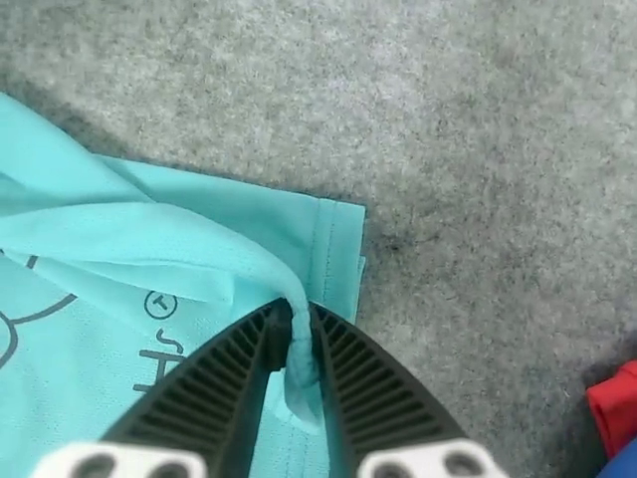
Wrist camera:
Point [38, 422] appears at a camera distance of 6.3 in.
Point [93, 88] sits 6.9 in from the camera.
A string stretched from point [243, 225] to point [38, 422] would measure 4.0 in.
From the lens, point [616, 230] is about 8.0 in away.
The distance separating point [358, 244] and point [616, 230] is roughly 4.8 in.
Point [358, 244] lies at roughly 7.0 in from the camera.
